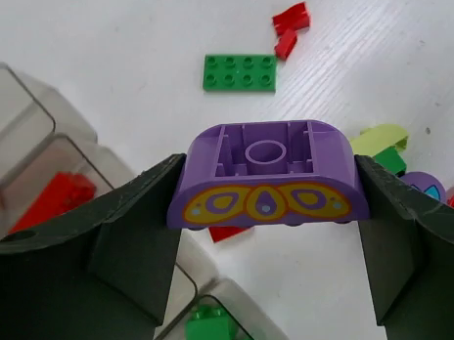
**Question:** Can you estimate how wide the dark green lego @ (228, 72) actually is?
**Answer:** about 3.3 centimeters

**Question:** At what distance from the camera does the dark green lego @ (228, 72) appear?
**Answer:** about 33.3 centimeters

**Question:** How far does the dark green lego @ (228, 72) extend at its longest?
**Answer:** about 6.3 centimeters

